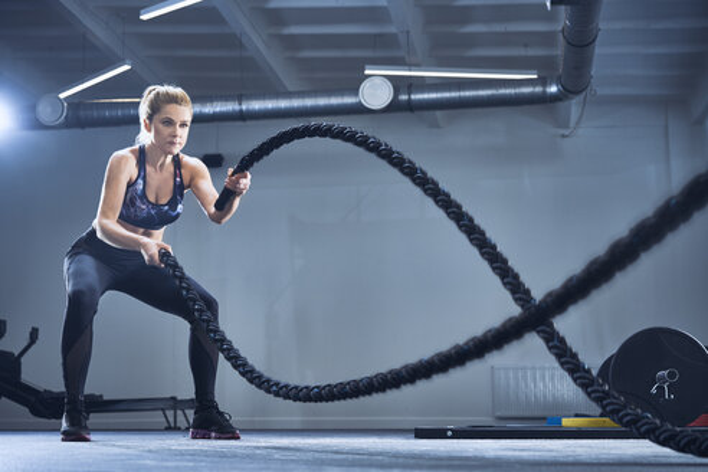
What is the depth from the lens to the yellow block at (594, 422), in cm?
498.8
